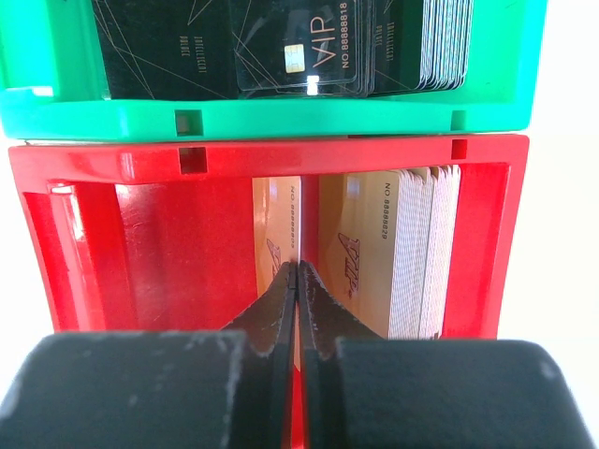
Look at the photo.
Q1. I need to know which is nearer the camera, point (185, 134) or point (191, 250).
A1. Point (185, 134)

Q2. What distance is point (185, 254) from the camera at?
A2. 0.183 m

Q3. I want the one farther from the camera, point (532, 244) or point (123, 75).
A3. Point (532, 244)

Q4. Straight-line distance, point (532, 244) to point (123, 75)?
A4. 0.283 m

Q5. Tell me how far into the scene point (116, 20) sits, measured from the camera.
A5. 0.148 m

Q6. Find the distance between point (191, 250) and point (185, 254).
A6. 0.004 m

Q7. Find the distance between point (453, 174) and the camera.
A7. 0.160 m

